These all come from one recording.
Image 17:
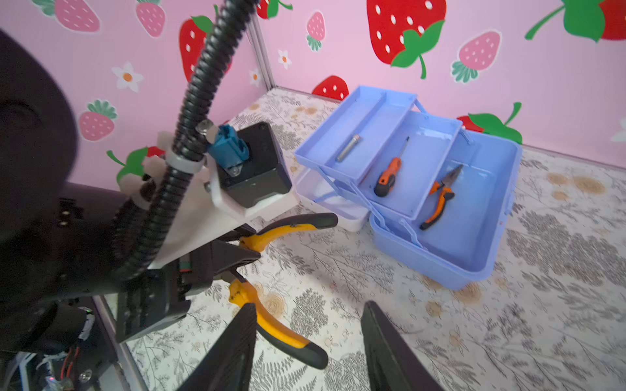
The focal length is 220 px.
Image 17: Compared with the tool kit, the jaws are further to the left in the image.
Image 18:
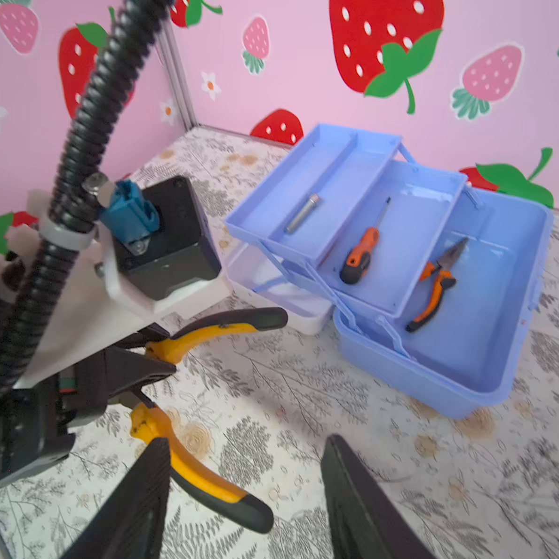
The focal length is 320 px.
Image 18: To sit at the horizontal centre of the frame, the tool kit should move left.
